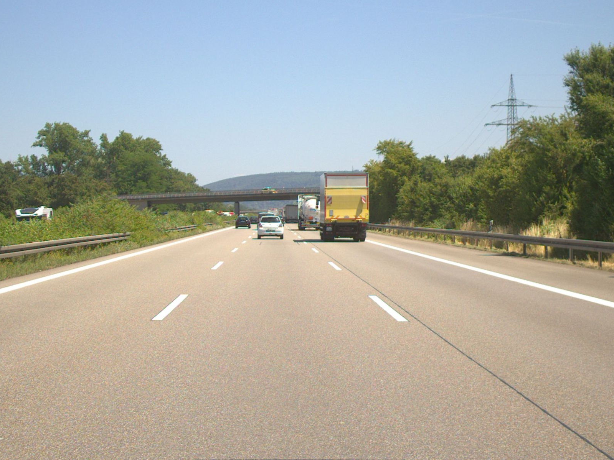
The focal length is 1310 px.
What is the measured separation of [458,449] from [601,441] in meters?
1.03

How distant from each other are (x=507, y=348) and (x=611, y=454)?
664 centimetres

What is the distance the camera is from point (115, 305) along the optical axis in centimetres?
2172

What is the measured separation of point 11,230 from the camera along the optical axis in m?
37.2

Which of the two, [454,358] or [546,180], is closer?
[454,358]

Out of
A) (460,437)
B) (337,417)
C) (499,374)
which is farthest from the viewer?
(499,374)

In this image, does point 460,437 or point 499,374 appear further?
point 499,374

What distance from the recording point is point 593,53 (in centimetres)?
5064

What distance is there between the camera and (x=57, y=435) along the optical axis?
903cm

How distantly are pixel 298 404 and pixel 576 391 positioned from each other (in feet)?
8.44

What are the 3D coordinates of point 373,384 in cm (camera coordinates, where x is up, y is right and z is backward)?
(-138, 60, -1179)

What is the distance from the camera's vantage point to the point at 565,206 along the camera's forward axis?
6228cm

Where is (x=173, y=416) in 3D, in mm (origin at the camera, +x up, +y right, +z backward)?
(-1412, -1019, -10008)

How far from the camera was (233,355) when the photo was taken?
46.8ft

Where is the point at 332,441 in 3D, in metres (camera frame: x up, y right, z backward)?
(-1.41, 0.17, -8.82)

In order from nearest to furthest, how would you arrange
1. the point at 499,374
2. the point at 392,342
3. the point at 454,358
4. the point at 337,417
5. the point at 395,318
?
the point at 337,417
the point at 499,374
the point at 454,358
the point at 392,342
the point at 395,318

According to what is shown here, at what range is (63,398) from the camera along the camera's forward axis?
35.1 feet

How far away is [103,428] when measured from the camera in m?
9.36

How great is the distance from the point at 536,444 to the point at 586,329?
29.9 ft

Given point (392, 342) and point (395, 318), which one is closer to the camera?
point (392, 342)

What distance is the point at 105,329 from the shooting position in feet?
56.5

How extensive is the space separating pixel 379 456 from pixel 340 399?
7.92ft

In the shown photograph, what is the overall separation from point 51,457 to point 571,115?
58892 mm
